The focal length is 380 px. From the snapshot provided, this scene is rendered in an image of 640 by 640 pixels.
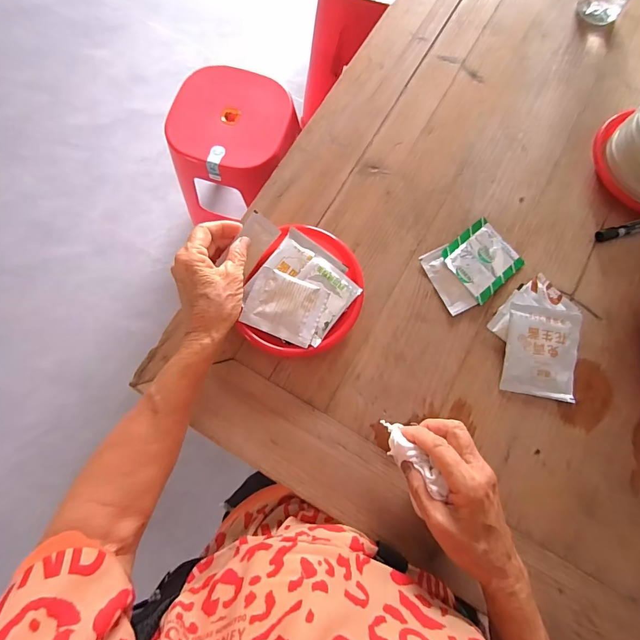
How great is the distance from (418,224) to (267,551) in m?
0.360

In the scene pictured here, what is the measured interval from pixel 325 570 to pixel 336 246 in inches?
11.78

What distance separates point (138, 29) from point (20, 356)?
1.334 m

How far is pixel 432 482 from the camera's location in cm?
32.5

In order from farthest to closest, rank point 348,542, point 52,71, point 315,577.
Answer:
1. point 52,71
2. point 348,542
3. point 315,577

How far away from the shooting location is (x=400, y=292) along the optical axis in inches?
17.04

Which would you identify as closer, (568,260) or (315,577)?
(315,577)

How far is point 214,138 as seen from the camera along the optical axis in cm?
90.5

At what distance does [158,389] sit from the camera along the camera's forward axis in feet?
1.097

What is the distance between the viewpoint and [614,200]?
0.441 meters

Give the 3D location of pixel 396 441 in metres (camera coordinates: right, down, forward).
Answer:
(0.069, 0.107, 0.345)

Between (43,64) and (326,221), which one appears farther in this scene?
(43,64)

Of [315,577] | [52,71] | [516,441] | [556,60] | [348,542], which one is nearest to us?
[315,577]

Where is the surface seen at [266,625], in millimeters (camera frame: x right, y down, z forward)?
(-32, 188, 249)

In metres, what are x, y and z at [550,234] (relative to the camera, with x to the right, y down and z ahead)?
(0.276, -0.102, 0.440)

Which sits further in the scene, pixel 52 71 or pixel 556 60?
pixel 52 71

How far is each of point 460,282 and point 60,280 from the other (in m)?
1.230

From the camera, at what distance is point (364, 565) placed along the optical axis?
31.7 centimetres

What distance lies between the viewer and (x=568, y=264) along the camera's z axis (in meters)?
0.432

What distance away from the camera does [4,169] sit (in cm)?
141.4

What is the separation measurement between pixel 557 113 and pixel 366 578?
0.568 metres

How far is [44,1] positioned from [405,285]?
6.924 ft

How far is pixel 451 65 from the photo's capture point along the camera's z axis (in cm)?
48.5
